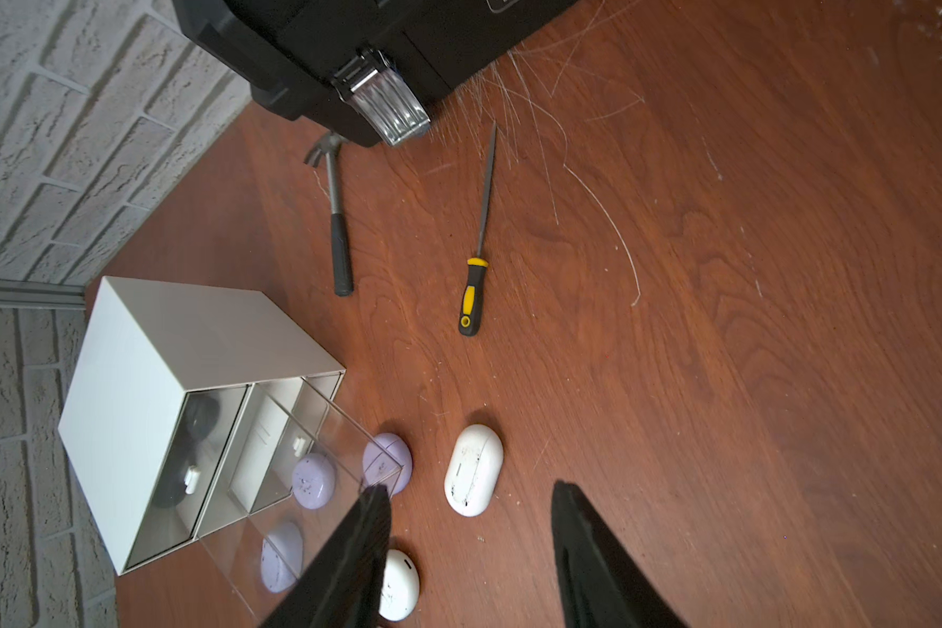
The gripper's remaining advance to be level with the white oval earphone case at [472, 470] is 129 mm.
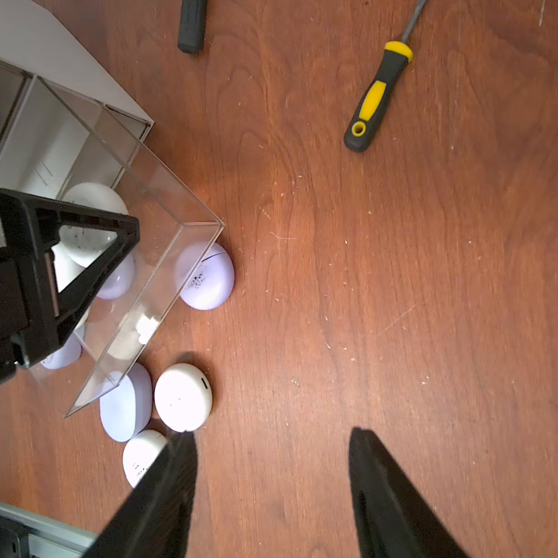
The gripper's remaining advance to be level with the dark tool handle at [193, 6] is 241 mm.
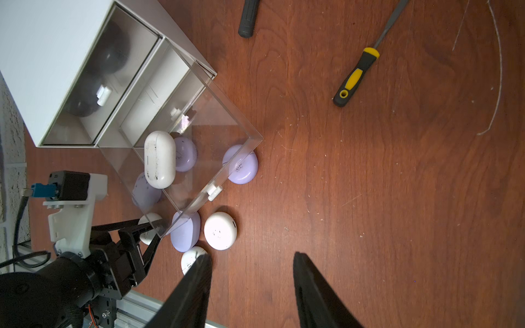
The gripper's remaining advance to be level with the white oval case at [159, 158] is 131 mm.
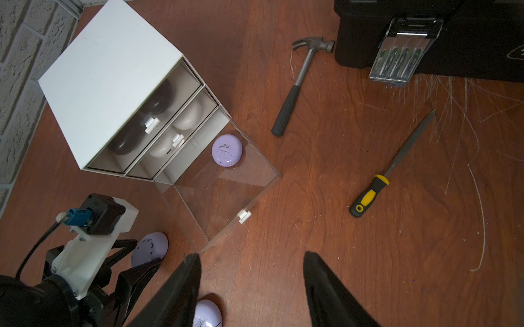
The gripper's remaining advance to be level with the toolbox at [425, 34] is 165 mm.
